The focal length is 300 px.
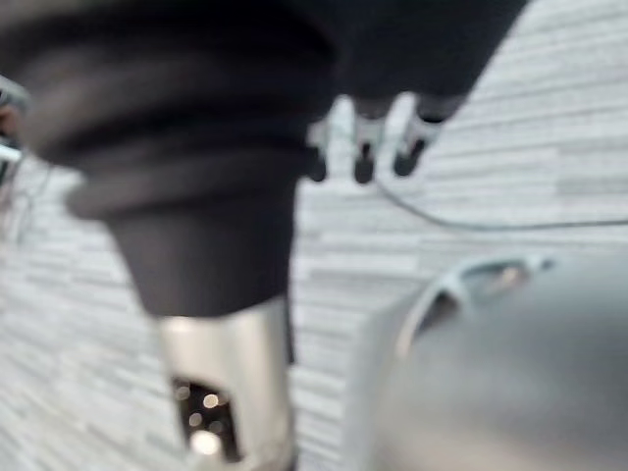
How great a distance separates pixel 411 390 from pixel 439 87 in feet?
0.332

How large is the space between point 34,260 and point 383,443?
140.5 centimetres

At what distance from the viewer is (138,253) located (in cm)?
4.7

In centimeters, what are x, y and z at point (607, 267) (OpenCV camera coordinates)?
(13.2, 0.9, 12.8)

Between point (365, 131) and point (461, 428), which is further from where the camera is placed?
point (365, 131)

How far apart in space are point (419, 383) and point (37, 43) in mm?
129

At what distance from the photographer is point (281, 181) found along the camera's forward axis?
0.156ft

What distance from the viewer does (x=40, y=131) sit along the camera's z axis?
0.041 m

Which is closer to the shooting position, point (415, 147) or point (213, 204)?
point (213, 204)

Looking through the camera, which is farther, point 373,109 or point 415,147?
point 415,147

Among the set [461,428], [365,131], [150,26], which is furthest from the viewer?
[365,131]

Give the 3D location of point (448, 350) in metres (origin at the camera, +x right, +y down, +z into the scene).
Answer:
(0.055, 0.040, 0.114)

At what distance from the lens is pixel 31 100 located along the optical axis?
0.134 feet

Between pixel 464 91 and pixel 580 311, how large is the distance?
87 mm

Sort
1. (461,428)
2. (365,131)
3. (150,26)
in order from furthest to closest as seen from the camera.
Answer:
(365,131), (461,428), (150,26)

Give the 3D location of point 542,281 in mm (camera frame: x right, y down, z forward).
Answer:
(106, 15, 133)

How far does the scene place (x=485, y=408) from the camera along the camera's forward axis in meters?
0.091

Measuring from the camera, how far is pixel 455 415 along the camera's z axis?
9.4cm

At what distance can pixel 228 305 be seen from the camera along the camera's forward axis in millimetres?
49

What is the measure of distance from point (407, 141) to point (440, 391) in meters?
0.111

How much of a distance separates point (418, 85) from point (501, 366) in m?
0.092

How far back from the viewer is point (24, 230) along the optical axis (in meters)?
1.182

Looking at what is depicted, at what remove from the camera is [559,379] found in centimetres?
8.7
